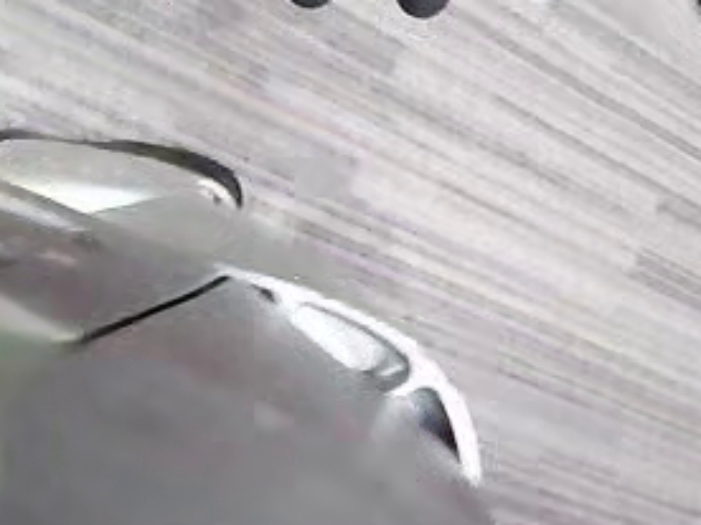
Q1. What distance separates the point at column 212, row 521 from the camera (centimeters)? Answer in JSON.
A1. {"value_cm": 13.2}

Q2. How far away does the point at column 605, row 422 sit from the point where this was shot (centimeters)? Answer in JSON.
A2. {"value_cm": 75.4}

Q3. depth from camera for the point at column 605, row 265
I need it in centimeters. Answer in JSON.
A3. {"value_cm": 73.9}

Q4. In this picture, how far from the camera is the point at column 41, row 97 (centimeters)? Answer in JSON.
A4. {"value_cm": 54.8}

Q5. Estimate how far from the lens the point at column 283, row 394 is. I need it in centimeters. Answer in JSON.
A5. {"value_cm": 17.8}

Q6. How far are the point at column 212, row 521 and the point at column 605, row 265 from each other (centimeters)? Answer in JSON.
A6. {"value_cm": 66.6}

Q7. Find the depth of the point at column 24, row 442. I need it in centimeters. Answer in JSON.
A7. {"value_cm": 13.2}

